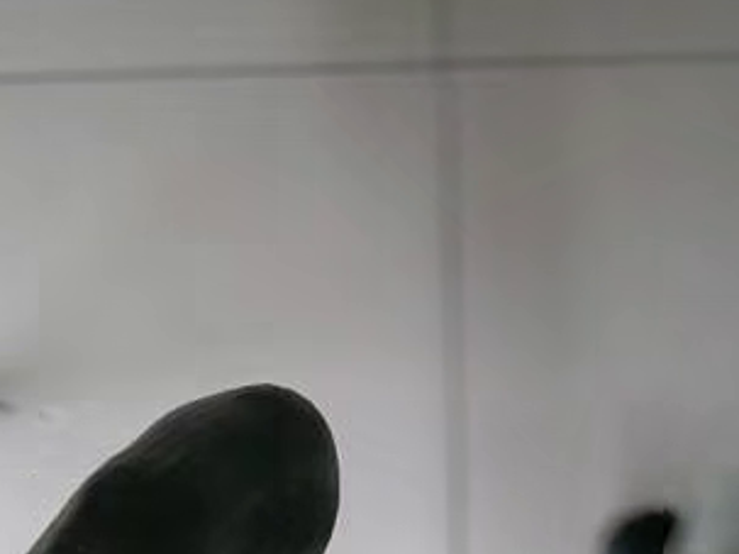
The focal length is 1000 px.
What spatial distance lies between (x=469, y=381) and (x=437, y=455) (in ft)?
0.162

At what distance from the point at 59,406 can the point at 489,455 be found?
0.899ft

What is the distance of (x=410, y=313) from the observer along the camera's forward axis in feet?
2.077

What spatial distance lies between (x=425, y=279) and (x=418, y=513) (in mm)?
148

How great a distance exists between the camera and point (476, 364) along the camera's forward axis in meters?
0.618

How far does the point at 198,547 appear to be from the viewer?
73 millimetres

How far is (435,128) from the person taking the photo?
0.672 meters

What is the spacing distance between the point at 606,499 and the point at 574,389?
71 millimetres

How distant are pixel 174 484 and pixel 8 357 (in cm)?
63.6

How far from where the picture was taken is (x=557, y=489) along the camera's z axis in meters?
0.592

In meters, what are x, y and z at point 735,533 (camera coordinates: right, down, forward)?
(0.128, 0.090, 0.330)

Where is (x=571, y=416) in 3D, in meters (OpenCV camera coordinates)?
(0.125, 0.086, 0.602)

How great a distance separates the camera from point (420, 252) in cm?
64.5

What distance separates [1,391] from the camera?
666mm

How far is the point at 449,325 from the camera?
627 mm

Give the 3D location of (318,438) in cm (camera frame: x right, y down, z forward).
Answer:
(-0.5, 1.6, 10.0)

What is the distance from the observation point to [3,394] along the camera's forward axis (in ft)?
2.182
